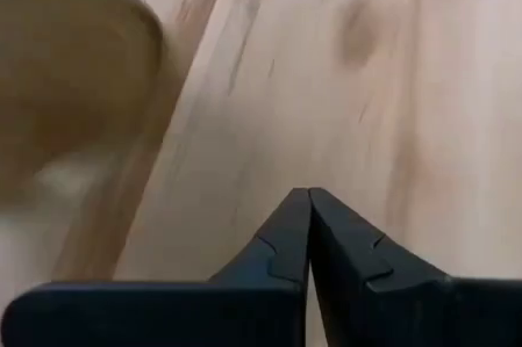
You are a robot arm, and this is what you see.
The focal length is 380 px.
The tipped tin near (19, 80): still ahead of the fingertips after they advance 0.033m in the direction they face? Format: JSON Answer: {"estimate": false}
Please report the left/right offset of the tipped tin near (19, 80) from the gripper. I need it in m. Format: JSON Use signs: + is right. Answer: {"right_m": -0.093}
